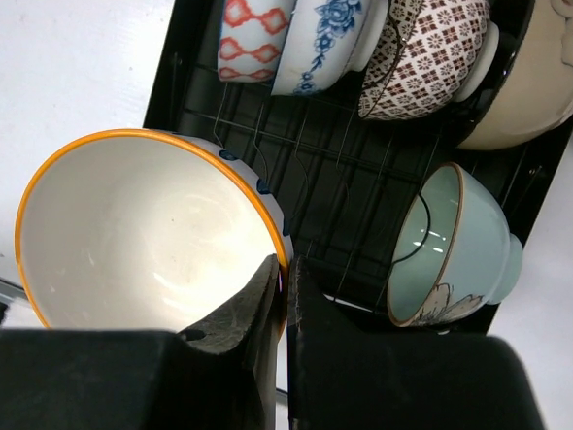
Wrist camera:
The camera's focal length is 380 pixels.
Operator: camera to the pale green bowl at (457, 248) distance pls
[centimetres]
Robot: It's 21.2 cm away.
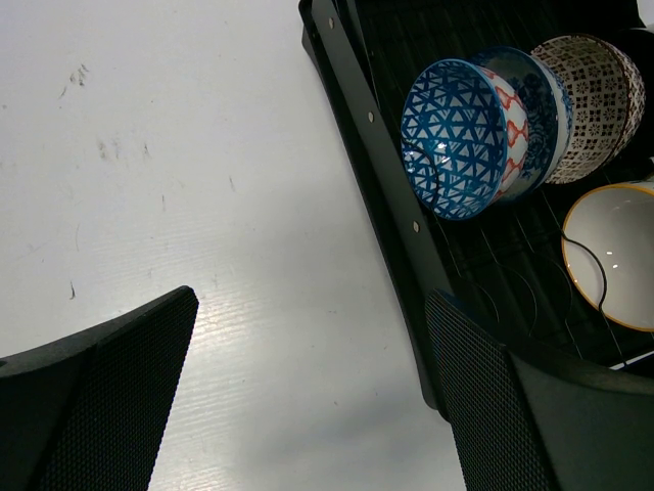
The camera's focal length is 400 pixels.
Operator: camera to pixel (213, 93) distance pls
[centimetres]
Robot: It's 40.3 cm away.
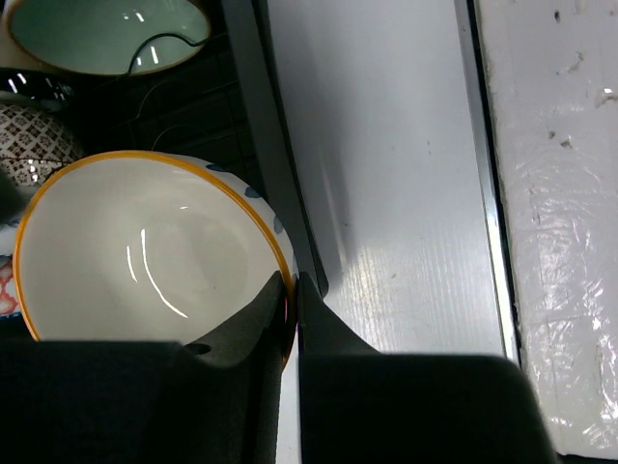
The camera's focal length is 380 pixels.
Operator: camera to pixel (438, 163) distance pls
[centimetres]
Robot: It's 29.6 cm away.
